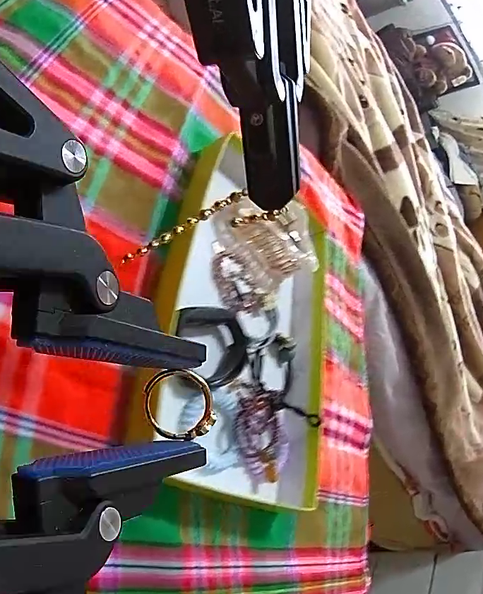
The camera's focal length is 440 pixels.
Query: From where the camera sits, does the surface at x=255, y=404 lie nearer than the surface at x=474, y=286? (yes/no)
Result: Yes.
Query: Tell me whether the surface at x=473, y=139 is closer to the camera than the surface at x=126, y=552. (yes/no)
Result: No.
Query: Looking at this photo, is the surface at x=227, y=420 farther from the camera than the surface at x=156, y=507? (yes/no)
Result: Yes.
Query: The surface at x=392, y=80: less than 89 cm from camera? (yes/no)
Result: No.
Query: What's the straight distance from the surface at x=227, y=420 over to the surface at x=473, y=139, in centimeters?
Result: 263.0 cm.
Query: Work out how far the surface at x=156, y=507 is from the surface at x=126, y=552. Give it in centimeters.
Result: 3.3 cm.
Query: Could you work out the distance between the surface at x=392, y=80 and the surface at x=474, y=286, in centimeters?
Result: 84.9 cm.
